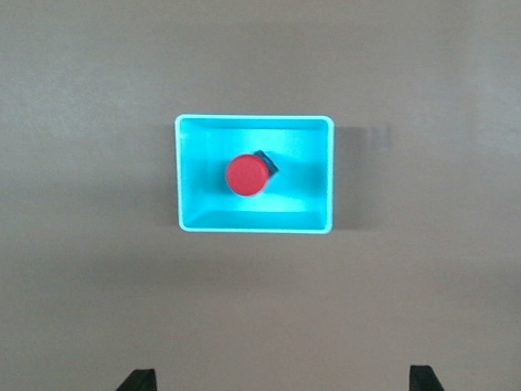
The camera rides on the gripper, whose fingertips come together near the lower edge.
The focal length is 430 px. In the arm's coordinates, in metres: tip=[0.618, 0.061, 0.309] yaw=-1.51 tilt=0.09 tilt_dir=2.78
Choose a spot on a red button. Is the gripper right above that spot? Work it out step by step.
Red button: at (246, 171)
Where the gripper would land: (313, 225)
Error right in the picture ≈ -0.056 m
Error up in the picture ≈ 0.065 m
Picture right, in the arm's axes = (cos(yaw), sin(yaw)) = (cos(-1.51), sin(-1.51)) = (0.061, -0.998)
Picture up, in the arm's axes = (-sin(yaw), cos(yaw)) = (0.998, 0.061)
Move = error right × picture right + error up × picture up = -0.056 × (0.061, -0.998) + 0.065 × (0.998, 0.061) = (0.061, 0.060) m
Goal = tip + move = (0.618, 0.061) + (0.061, 0.060) = (0.679, 0.121) m
Length of the move = √(0.061² + 0.060²) = 0.086 m
Lined up (within 0.02 m)? 0.086 ≥ 0.02, so no
